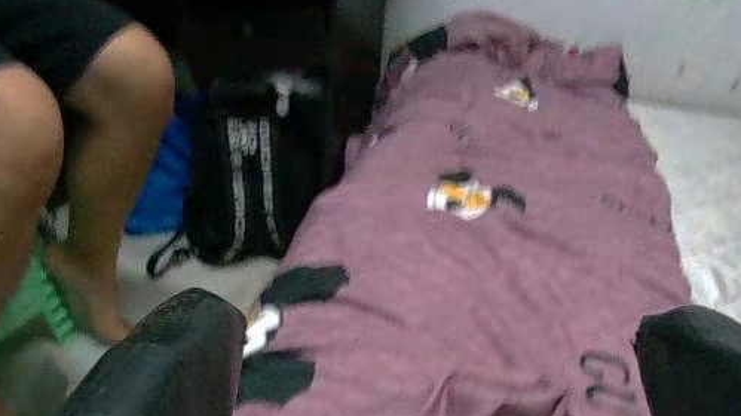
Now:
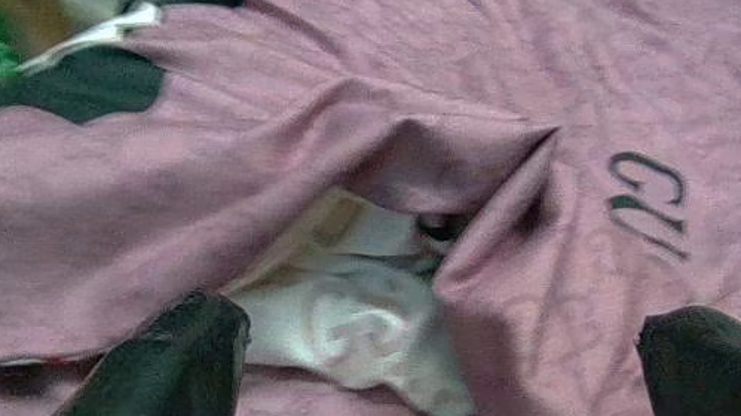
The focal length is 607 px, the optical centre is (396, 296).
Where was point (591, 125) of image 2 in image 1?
[562, 339]
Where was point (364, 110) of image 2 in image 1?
[465, 387]
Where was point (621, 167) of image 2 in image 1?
[587, 366]
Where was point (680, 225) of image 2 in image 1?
[632, 397]
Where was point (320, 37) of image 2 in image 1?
[384, 315]
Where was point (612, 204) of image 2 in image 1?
[589, 394]
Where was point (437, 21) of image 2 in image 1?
[446, 283]
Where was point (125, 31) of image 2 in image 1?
[268, 334]
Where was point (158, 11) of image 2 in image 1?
[277, 313]
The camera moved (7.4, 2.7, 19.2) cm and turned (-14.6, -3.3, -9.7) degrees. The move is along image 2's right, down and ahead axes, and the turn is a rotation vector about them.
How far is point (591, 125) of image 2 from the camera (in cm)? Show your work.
Match in image 1: (562, 339)
Lens distortion: small
With the camera's turn undone = (562, 339) rotated by (14.6, 3.3, 9.7) degrees = (605, 215)
Shift in y = 215 - 125 = 90 px
Pixels from centre = 215 - 296 = -81 px
Depth = (focal length * move down - pixels from centre * move ahead) / shift = (607 * 2.7 - (-81) * 19.2) / 90 = (1638.9 - (-1555.2)) / 90 = 3194.1 / 90 = 35.5 cm
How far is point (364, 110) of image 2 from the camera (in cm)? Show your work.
Match in image 1: (465, 387)
Lens distortion: small
With the camera's turn undone = (465, 387) rotated by (14.6, 3.3, 9.7) degrees = (497, 246)
Shift in y = 246 - 110 = 136 px
Pixels from centre = 246 - 296 = -50 px
Depth = (focal length * move down - pixels from centre * move ahead) / shift = (607 * 2.7 - (-50) * 19.2) / 136 = (1638.9 - (-960)) / 136 = 2598.9 / 136 = 19.1 cm
